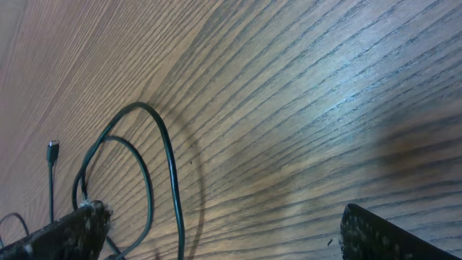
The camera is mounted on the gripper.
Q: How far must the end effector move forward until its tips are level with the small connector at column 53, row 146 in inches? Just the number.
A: 7.8
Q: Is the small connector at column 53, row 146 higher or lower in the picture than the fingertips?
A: higher
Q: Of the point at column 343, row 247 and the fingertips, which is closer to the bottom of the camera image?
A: the point at column 343, row 247
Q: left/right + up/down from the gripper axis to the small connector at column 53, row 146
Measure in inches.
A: 9.3 to the left; 3.1 down
